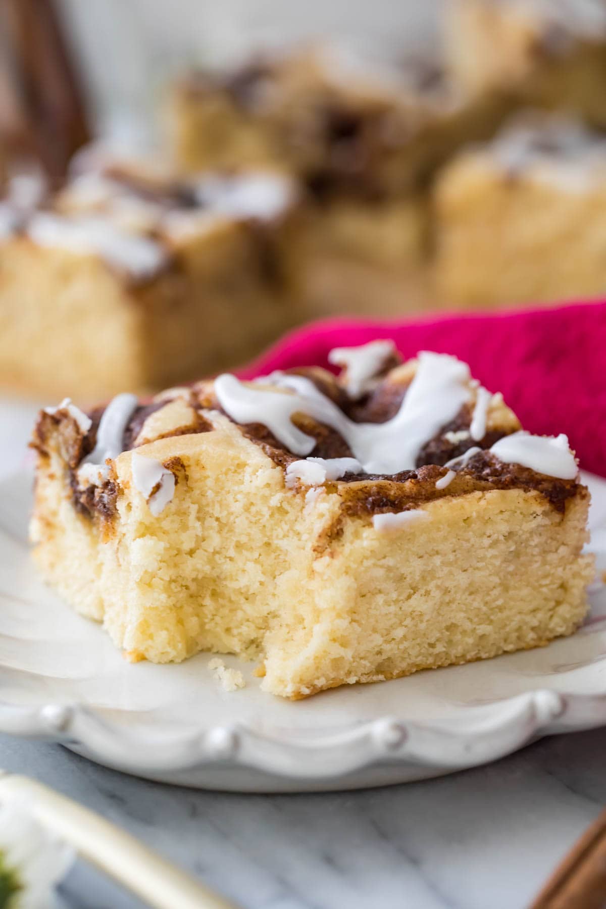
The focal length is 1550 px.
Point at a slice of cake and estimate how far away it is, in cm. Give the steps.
Position in the image: (313, 519)
Edge pixels: (36, 510), (586, 533)
Apparent size = √((586 − 36)² + (533 − 510)²) = 550 px
True size ≈ 8.5 cm
Distance = focal length × true size / apparent size = 1550 × 8.5 / 550 = 24.0 cm
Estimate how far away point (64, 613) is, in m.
0.253
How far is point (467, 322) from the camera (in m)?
0.306
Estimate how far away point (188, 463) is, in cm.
23.7
